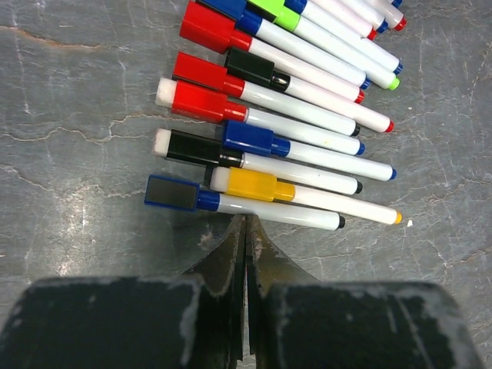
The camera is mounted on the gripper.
- How wide is the red pen cap @ 205,27, so I know how far to open the claw (millimeters)? Digits only.
= 16
- Let me know the depth of the red pen cap @ 205,27. I need it in millimeters. Digits only.
= 140
- longest dimension the red pen cap @ 205,27
I need it in millimeters. Digits only.
= 33
- What's the depth of the blue pen cap @ 250,22 in this frame (millimeters)? Digits only.
= 148
